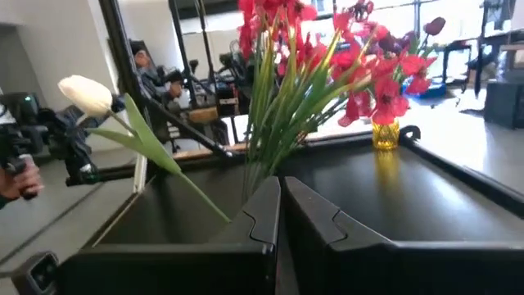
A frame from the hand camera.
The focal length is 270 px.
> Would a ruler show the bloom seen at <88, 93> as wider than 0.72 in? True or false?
true
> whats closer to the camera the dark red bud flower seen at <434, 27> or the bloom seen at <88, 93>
the bloom
